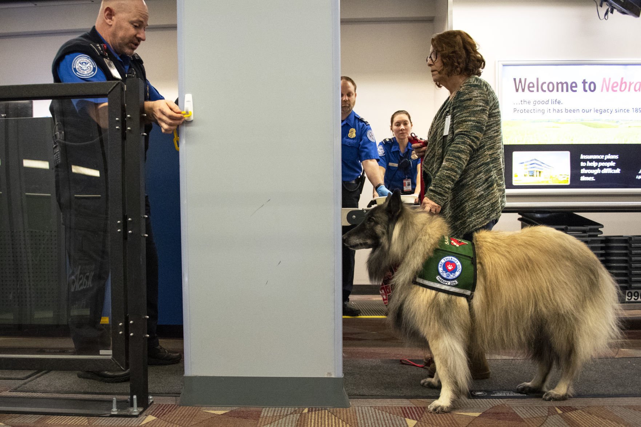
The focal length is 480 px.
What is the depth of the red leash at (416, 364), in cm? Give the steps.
Edges: (399, 360), (430, 365)
True span ~ 18.3 cm
Span in pixels = sqrt((430 - 399)**2 + (365 - 360)**2) = 31 px
Depth = focal length * true span / span in pixels = 480 * 18.3 / 31 = 283.4 cm
